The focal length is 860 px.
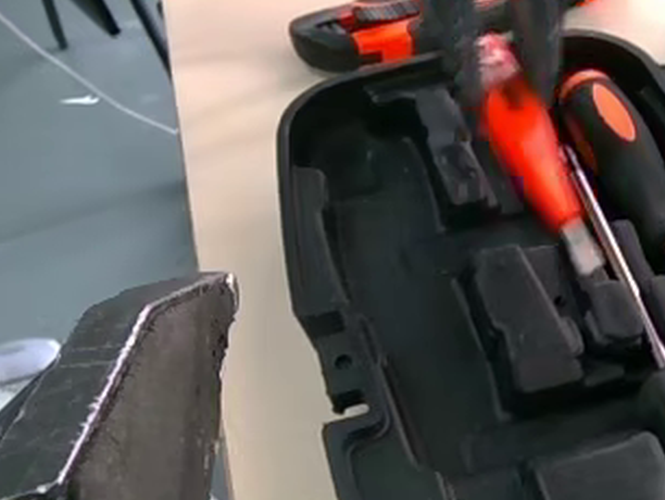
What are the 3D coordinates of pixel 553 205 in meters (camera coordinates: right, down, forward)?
(0.071, -0.015, 0.273)

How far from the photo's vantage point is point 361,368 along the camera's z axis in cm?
23.4

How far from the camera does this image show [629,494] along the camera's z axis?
8.09 inches

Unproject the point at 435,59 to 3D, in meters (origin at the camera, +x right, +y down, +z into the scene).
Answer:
(0.038, -0.069, 0.315)

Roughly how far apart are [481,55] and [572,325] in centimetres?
10.1

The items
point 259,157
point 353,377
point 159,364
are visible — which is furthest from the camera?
point 259,157

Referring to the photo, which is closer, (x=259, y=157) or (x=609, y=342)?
(x=609, y=342)

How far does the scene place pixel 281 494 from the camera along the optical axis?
0.245m

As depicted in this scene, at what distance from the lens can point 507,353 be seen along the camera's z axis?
0.785 ft

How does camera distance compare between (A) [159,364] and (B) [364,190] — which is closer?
(A) [159,364]

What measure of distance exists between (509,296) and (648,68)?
0.364ft

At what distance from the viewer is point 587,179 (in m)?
0.278

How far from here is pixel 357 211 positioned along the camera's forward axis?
301 millimetres

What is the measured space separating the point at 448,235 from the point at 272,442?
89 millimetres

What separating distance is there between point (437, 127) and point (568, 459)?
0.130 metres

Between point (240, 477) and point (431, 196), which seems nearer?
point (240, 477)

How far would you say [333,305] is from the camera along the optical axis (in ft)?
0.819

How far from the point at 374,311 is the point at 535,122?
0.083 metres

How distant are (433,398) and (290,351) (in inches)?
2.02

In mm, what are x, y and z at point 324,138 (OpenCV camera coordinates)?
(-2, -40, 314)

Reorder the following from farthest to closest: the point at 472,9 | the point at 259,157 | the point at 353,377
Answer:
1. the point at 259,157
2. the point at 472,9
3. the point at 353,377

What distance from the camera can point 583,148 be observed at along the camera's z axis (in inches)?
11.51

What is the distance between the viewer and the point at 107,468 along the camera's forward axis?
66 mm
